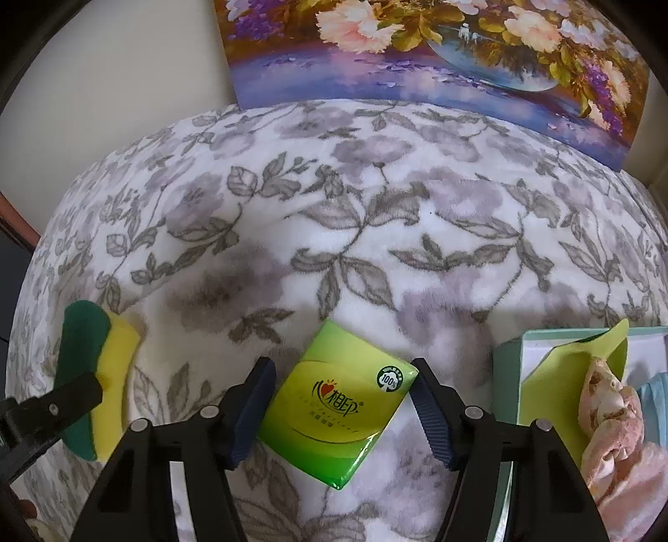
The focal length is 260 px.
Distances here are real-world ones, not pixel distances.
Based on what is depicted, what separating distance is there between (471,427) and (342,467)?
0.175ft

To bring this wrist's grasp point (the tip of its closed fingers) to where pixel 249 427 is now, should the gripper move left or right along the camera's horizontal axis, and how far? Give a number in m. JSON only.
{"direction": "left", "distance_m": 0.033}

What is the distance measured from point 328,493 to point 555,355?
149 mm

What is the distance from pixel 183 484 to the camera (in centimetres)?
10.1

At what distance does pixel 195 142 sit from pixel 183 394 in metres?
0.272

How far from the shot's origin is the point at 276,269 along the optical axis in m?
0.150

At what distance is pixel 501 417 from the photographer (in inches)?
3.69

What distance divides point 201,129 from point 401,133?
245 mm

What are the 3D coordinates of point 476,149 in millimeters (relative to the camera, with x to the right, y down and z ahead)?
(128, -134, 186)

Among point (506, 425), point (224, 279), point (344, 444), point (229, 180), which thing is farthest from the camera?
point (229, 180)

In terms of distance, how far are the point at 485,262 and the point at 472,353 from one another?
0.059 m

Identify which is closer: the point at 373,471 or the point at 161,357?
the point at 373,471

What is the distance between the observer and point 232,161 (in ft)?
0.658

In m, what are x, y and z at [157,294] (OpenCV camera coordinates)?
(-0.117, 0.001, 0.136)

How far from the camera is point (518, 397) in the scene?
0.269ft

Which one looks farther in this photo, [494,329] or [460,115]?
[460,115]

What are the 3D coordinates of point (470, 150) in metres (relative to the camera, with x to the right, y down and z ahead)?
(0.120, -0.131, 0.185)

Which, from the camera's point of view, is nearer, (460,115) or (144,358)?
(144,358)

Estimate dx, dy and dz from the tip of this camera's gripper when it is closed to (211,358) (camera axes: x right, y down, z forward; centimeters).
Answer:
(-7.5, 0.1, 0.3)

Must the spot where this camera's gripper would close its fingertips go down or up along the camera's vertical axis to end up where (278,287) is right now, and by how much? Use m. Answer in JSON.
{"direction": "up", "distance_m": 0.040}

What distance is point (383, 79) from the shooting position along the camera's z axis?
0.678 ft

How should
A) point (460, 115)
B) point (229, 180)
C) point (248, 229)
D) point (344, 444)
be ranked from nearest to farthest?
point (344, 444)
point (248, 229)
point (229, 180)
point (460, 115)

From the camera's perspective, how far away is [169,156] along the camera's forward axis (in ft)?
0.743

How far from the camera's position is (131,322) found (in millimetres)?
132

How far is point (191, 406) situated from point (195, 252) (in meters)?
0.106

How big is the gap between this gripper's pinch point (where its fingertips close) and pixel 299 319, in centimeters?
3.3

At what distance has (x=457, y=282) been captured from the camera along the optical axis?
0.449 ft
